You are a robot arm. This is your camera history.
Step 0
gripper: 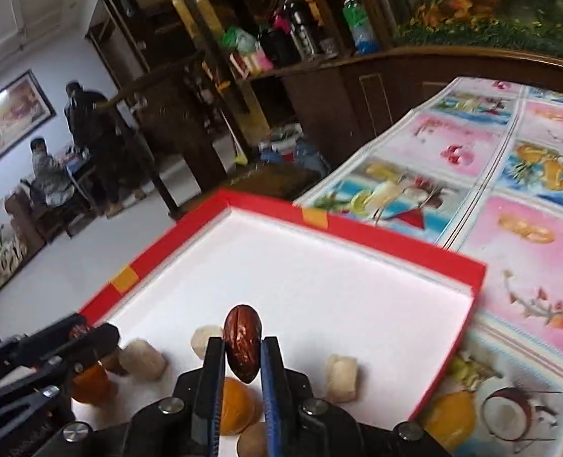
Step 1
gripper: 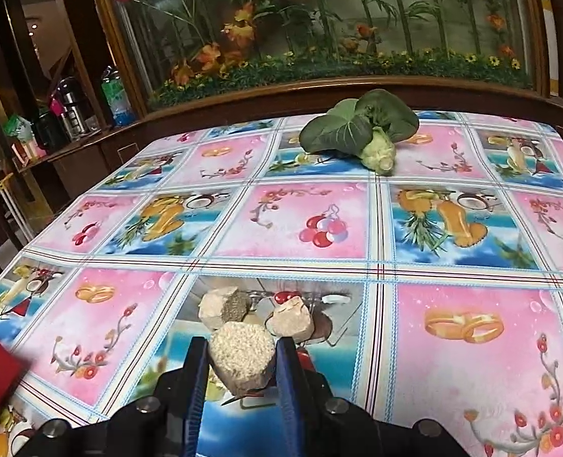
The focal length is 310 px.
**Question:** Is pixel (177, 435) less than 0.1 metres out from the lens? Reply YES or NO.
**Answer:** YES

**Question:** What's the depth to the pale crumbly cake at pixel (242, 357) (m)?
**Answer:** 0.11

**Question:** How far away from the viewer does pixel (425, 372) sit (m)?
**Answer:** 0.14

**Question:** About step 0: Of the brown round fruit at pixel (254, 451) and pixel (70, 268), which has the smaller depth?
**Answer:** brown round fruit at pixel (254, 451)

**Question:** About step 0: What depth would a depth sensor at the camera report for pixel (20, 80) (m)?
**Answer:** 3.11

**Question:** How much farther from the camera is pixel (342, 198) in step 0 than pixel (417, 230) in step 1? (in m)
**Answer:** 0.06

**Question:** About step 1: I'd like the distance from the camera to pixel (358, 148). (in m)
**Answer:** 0.33

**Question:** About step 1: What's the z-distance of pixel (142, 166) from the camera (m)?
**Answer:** 0.50

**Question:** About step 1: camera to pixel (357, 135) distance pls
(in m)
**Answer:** 0.33

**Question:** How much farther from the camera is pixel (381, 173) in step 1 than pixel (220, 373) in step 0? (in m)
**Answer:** 0.24

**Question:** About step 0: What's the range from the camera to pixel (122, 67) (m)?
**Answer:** 3.91

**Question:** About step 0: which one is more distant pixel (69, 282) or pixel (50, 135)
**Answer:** pixel (50, 135)

